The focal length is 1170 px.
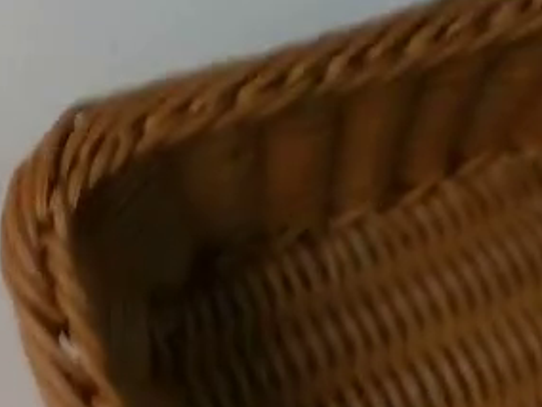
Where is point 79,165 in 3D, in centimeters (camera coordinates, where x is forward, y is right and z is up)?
(25.8, -4.2, 0.8)

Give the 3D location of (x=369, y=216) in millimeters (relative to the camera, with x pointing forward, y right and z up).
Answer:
(324, 27, -4)

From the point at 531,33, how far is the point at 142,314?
122 millimetres

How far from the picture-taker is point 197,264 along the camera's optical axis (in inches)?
12.16

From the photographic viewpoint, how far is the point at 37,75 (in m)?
0.335

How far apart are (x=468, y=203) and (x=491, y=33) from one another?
0.182 ft

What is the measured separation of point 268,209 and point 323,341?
38 mm

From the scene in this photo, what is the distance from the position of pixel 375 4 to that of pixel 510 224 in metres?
0.084

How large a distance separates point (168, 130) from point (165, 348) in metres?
0.063

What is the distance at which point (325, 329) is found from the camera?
12.20 inches

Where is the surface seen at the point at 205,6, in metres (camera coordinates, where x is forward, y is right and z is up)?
(0.355, -0.019, 0.058)

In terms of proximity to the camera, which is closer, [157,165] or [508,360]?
[157,165]

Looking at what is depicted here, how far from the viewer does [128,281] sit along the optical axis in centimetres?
29.2

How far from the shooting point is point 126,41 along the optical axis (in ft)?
1.134

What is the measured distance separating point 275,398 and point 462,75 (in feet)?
0.315

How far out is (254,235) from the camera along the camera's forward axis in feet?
1.033

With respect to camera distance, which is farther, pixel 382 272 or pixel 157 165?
pixel 382 272

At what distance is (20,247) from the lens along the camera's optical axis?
0.814 ft

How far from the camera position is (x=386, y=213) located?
325mm

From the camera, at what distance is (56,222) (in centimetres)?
25.2
